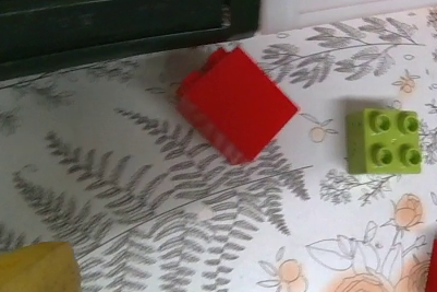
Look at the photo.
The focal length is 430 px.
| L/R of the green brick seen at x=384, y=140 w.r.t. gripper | Right |
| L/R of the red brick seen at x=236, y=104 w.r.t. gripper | Left |
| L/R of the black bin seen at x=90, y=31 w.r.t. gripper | Left |
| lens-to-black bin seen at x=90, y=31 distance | 15.4 cm |
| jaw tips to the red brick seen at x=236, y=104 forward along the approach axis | 8.6 cm |
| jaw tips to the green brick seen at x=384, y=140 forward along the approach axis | 10.9 cm |
